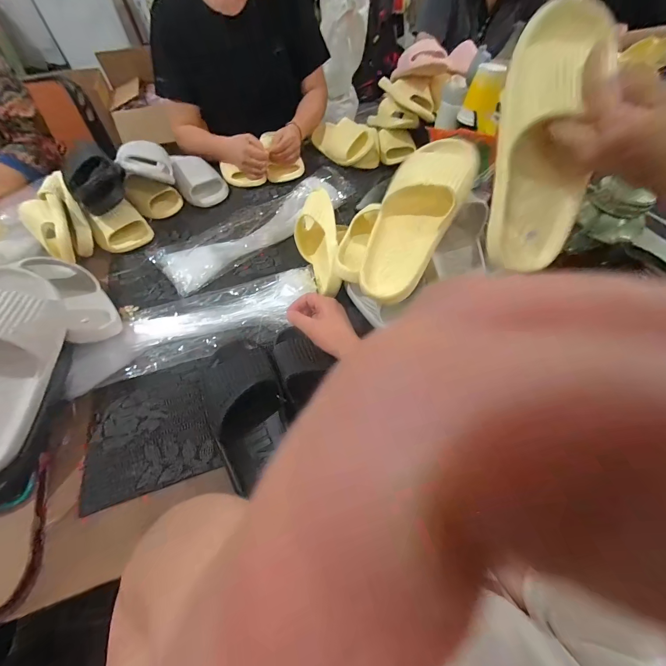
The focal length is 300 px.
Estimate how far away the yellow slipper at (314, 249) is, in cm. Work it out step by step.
Edges: (314, 190), (334, 297)
True size parallel to the image plane ≈ 20.8 cm
Size in pixels = sqrt((334 - 314)^2 + (297 - 190)^2) = 109 px
Distance = focal length * true size / size in pixels = 300 * 20.8 / 109 = 57.2 cm
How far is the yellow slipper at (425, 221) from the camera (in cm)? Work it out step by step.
Edges: (459, 139), (368, 296)
True size parallel to the image plane ≈ 25.4 cm
Size in pixels = sqrt((459 - 368)^2 + (296 - 139)^2) = 181 px
Distance = focal length * true size / size in pixels = 300 * 25.4 / 181 = 42.1 cm
